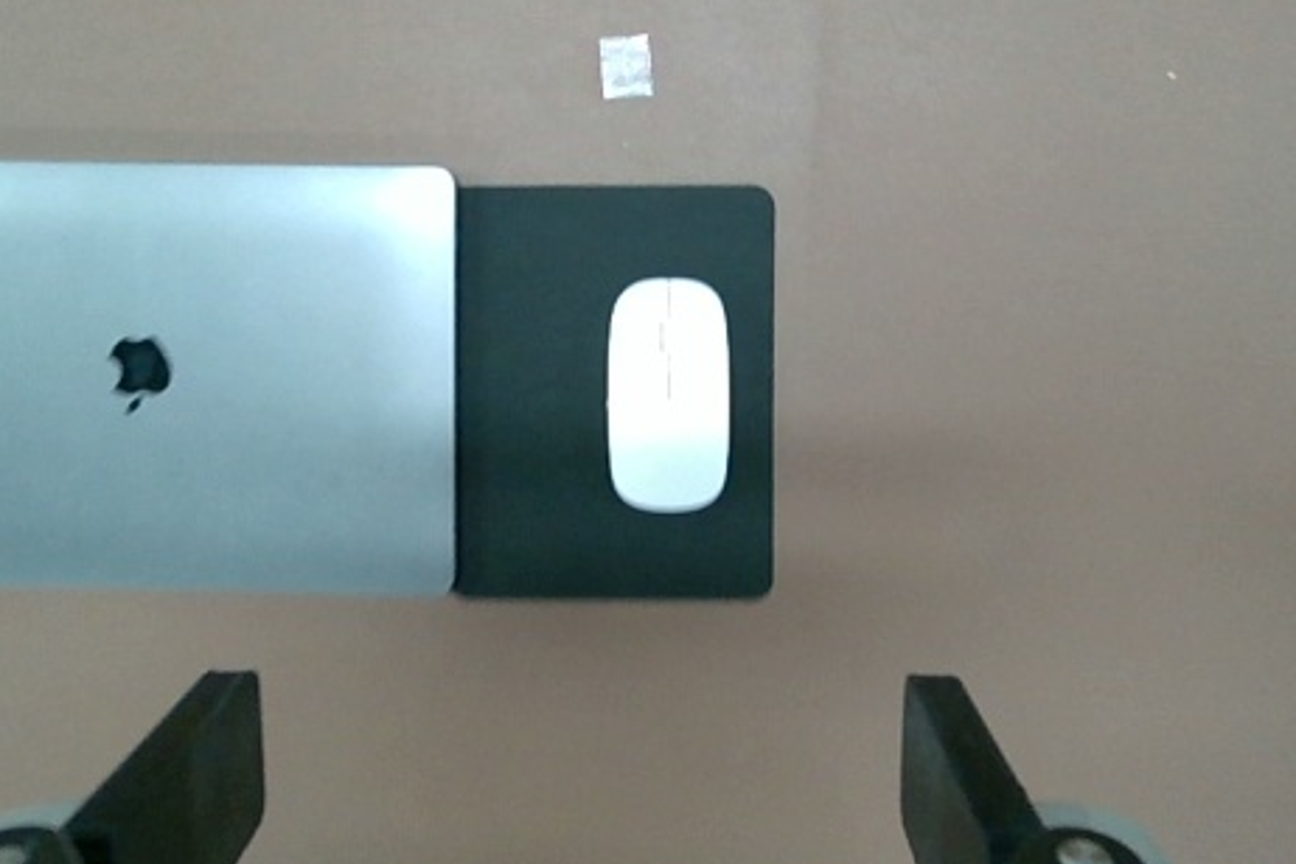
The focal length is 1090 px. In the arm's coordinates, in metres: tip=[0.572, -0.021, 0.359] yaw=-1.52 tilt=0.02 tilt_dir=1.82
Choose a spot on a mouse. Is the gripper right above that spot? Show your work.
Mouse: at (666, 326)
Going straight down, the gripper lands at: (652, 347)
Gap right in the image ≈ 0.007 m
Gap up in the image ≈ 0.010 m
Image right, in the arm's axes = (cos(yaw), sin(yaw)) = (cos(-1.52), sin(-1.52)) = (0.051, -0.999)
Image up, in the arm's axes = (-sin(yaw), cos(yaw)) = (0.999, 0.051)
Move = gap right · image right + gap up · image up = 0.007 · (0.051, -0.999) + 0.010 · (0.999, 0.051) = (0.010, -0.006) m
Target = tip + move = (0.572, -0.021) + (0.010, -0.006) = (0.582, -0.027) m
Length of the move = √(0.010² + (-0.006)²) = 0.012 m
Lined up (within 0.02 m)? 0.012 < 0.02, so yes
